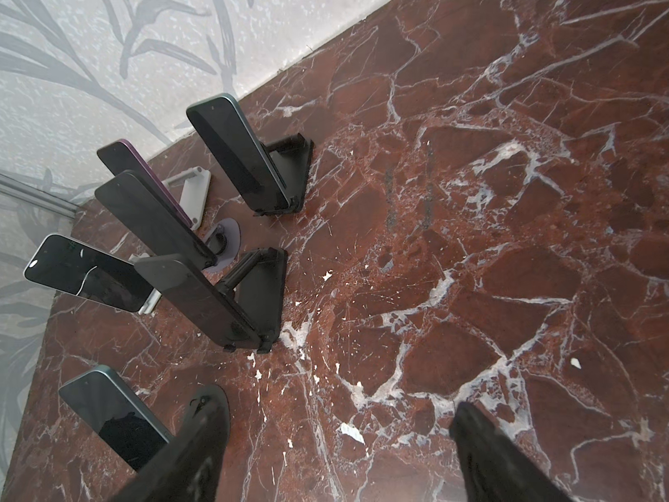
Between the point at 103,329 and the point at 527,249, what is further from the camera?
the point at 103,329

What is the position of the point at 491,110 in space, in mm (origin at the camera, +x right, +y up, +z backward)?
(178, 149, -322)

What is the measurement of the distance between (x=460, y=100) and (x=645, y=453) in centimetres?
34.2

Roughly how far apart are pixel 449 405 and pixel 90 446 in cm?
55.1

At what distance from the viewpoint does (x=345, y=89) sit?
1.440ft

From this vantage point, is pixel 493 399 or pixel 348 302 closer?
pixel 493 399

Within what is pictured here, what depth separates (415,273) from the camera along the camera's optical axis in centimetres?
30.1

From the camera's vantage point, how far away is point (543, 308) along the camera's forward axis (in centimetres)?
24.3

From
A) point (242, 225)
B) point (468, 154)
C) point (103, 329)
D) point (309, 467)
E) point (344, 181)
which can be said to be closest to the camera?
point (309, 467)

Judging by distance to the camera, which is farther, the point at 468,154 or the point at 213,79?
the point at 213,79

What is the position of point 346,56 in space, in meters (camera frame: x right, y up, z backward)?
(0.019, 0.295, -0.461)

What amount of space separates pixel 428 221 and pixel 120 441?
1.266 ft

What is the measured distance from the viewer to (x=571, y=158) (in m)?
0.270

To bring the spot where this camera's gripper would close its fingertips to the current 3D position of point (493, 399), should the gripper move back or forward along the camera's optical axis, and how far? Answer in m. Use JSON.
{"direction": "forward", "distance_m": 0.145}

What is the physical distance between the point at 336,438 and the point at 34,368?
2.617 ft

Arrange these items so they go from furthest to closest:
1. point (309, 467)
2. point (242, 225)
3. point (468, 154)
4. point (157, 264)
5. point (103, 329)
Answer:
1. point (103, 329)
2. point (242, 225)
3. point (468, 154)
4. point (309, 467)
5. point (157, 264)

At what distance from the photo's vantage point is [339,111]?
1.410 ft

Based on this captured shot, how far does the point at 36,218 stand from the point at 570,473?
3.660 feet

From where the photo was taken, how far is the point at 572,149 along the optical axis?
27.2 centimetres

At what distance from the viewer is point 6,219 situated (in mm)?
688

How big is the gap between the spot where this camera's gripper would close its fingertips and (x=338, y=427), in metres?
0.227

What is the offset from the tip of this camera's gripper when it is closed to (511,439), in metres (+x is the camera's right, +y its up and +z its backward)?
(0.143, -0.091, -0.131)

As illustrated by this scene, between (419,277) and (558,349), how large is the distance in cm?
12.6

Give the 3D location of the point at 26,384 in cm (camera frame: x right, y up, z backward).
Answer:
(-69.6, -28.2, -63.6)

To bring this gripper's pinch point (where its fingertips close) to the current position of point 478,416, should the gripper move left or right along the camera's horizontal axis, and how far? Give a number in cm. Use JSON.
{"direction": "right", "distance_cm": 4.3}

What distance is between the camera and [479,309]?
26.5 cm

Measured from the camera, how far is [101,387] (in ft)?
0.863
